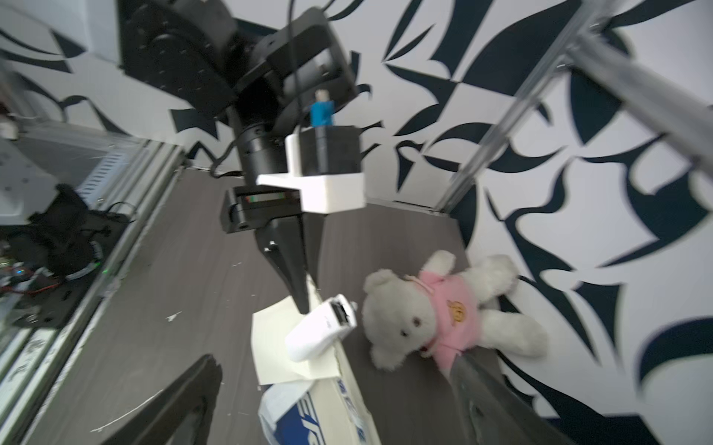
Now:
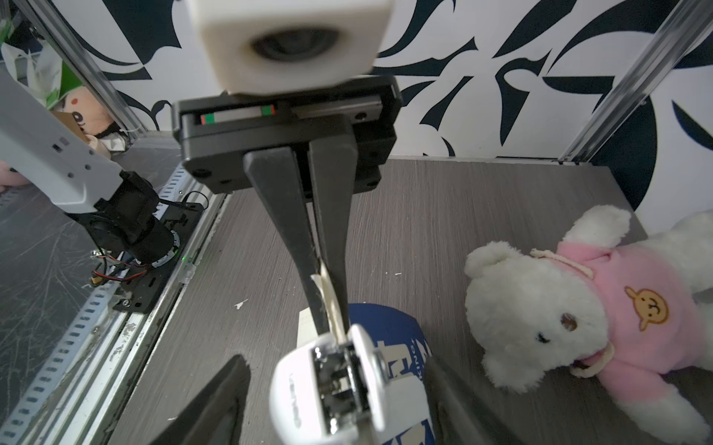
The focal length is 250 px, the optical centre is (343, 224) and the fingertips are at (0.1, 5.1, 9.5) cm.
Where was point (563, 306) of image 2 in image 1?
[415, 312]
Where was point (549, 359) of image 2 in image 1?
[407, 346]
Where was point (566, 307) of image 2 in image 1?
[416, 313]
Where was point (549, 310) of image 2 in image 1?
[408, 315]
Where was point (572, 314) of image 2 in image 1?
[418, 317]
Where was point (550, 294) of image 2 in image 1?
[410, 305]
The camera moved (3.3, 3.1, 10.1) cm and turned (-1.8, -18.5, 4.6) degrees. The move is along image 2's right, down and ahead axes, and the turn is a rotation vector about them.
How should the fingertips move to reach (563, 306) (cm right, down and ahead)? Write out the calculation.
In image 1: (415, 312)
Lens distortion: small
With the camera's turn undone = (415, 312) rotated by (1.8, 18.5, -4.6) degrees = (522, 307)
Shift in x = 522 − 563 = -41 px
Pixels from centre = 522 − 343 = 179 px
Depth = (focal length × move right − pixels from centre × move ahead) / shift = (250 × 3.3 − 179 × 10.1) / (-41) = (825 − 1807.9) / (-41) = -982.9 / (-41) = 24.0 cm
Right of the camera ≈ 21.2 cm
Down from the camera ≈ 7.4 cm
Offset = (right, down, depth) − fingertips = (21.2, 7.4, 24.0) − (0.1, 5.1, 9.5) = (21.1, 2.3, 14.5) cm
Between the fingers? no
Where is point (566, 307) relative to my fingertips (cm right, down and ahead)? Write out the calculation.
In image 1: (416, 313)
Lens distortion: small
With the camera's turn undone = (416, 313) rotated by (1.8, 18.5, -4.6) degrees = (523, 308)
Shift in x = 523 − 566 = -43 px
Pixels from centre = 523 − 343 = 180 px
Depth = (focal length × move right − pixels from centre × move ahead) / shift = (250 × 3.3 − 180 × 10.1) / (-43) = (825 − 1818) / (-43) = -993 / (-43) = 23.1 cm
Right of the camera ≈ 20.7 cm
Down from the camera ≈ 7.2 cm
Offset = (right, down, depth) − fingertips = (20.7, 7.2, 23.1) − (0.1, 5.1, 9.5) = (20.6, 2.1, 13.6) cm
Between the fingers? no
